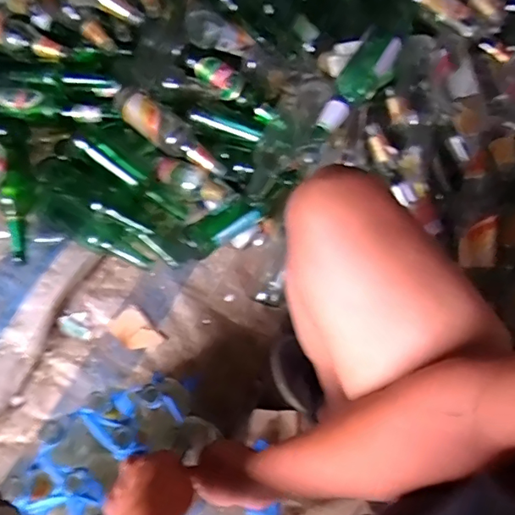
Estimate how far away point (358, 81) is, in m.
0.821
